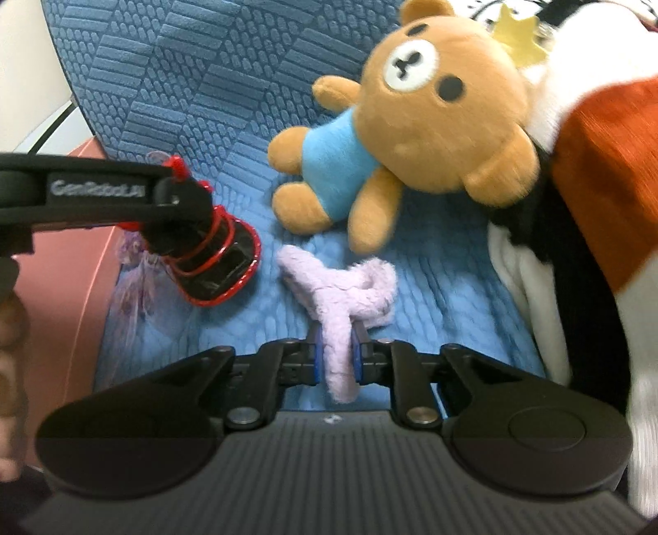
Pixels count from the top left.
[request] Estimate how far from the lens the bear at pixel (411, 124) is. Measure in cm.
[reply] About 14.7 centimetres
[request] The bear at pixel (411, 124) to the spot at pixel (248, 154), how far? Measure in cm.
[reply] About 20.9 centimetres
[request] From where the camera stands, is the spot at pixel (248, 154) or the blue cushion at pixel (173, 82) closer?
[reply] The blue cushion at pixel (173, 82)
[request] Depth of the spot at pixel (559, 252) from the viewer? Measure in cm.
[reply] About 14.4 centimetres
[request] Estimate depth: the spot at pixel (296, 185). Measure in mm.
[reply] About 239 millimetres
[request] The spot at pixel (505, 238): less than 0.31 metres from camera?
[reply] Yes
